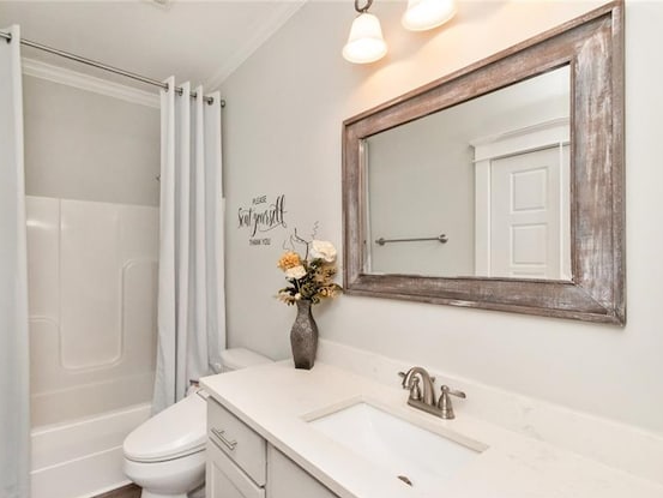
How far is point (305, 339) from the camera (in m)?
1.378
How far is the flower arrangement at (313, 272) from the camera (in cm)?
138.6
